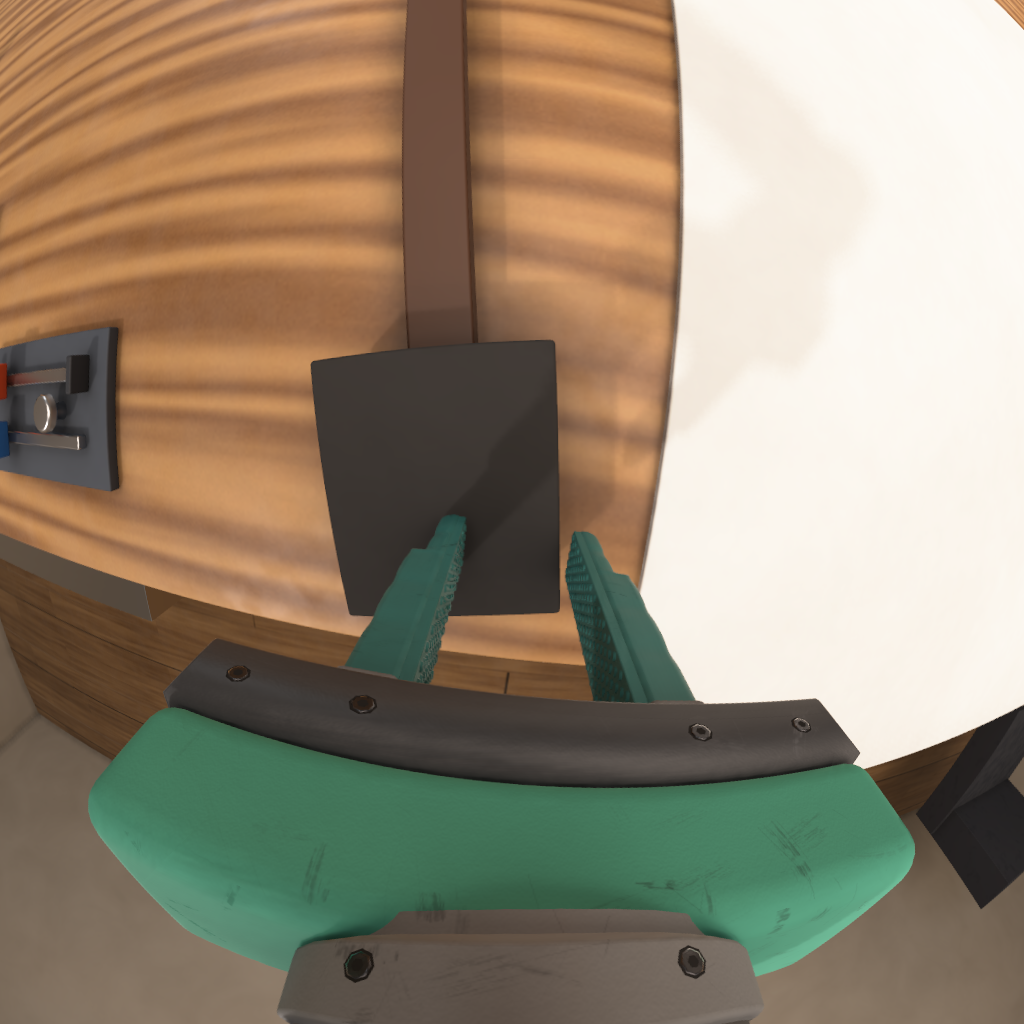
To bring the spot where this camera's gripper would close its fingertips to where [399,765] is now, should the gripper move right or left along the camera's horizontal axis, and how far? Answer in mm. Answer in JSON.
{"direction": "left", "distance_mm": 19}

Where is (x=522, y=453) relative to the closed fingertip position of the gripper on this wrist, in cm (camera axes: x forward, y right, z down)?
(-1.4, 0.2, -4.2)

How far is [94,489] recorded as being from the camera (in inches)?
10.57

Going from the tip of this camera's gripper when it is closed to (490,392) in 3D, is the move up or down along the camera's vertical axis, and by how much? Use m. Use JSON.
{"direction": "up", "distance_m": 0.067}

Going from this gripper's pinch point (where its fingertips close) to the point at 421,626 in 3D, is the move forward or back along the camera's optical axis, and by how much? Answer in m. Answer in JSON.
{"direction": "back", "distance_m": 0.095}

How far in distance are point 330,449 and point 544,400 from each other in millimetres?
99

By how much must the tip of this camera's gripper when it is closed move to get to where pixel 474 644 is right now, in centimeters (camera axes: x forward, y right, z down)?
(9.0, -2.8, 7.4)

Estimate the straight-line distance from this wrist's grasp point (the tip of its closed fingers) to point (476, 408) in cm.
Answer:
6.6

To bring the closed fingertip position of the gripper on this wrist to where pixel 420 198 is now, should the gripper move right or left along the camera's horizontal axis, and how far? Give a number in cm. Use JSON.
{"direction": "left", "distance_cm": 5.0}

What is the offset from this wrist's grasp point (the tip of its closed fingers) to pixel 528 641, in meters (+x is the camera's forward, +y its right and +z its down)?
(0.089, 0.009, 0.071)

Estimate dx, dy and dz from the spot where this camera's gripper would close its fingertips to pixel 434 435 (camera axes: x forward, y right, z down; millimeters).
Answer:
(-16, -36, -50)

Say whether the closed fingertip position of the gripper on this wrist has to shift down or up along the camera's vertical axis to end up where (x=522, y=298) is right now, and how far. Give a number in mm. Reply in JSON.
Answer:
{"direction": "up", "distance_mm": 138}

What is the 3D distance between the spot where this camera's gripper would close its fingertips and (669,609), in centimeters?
13.4

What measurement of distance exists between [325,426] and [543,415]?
0.323 feet

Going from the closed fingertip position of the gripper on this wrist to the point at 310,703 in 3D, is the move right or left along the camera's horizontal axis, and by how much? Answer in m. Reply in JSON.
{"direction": "left", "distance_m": 0.035}

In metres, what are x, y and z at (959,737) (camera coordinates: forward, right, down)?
(1.392, 2.533, 1.277)

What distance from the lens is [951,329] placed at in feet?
0.71

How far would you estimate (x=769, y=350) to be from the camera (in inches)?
9.13

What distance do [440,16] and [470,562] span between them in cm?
32.5

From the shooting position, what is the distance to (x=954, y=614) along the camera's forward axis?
28.8 centimetres
